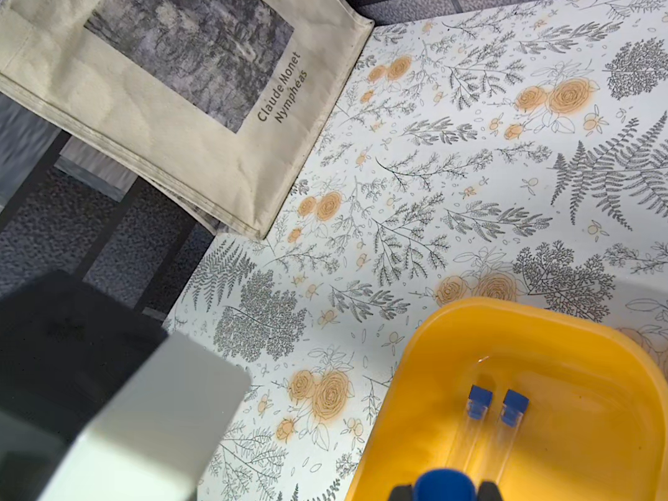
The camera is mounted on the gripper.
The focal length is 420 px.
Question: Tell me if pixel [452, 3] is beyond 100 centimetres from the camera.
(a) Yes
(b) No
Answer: b

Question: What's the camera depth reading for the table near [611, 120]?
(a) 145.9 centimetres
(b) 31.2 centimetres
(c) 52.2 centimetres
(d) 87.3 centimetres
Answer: b

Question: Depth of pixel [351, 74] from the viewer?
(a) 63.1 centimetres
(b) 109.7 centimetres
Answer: a

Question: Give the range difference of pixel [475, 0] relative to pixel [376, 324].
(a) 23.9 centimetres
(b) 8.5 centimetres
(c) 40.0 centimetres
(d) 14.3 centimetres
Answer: d

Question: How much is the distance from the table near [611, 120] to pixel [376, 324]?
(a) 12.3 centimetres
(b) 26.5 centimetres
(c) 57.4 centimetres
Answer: b

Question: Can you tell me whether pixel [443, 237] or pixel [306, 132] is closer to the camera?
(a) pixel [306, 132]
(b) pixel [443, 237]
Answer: b

